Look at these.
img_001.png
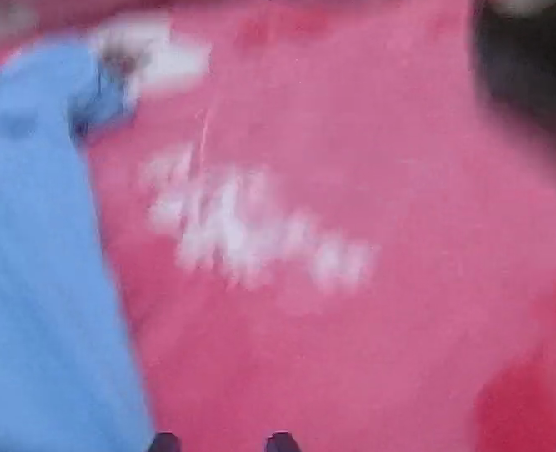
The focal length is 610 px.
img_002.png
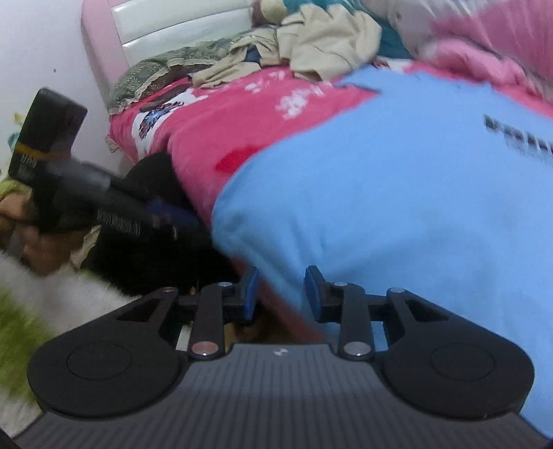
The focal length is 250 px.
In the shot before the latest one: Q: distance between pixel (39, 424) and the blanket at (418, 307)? 157 millimetres
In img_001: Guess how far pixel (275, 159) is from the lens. 380 millimetres
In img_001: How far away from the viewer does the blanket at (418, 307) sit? 253 millimetres
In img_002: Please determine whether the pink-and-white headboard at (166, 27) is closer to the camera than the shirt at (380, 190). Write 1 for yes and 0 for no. 0
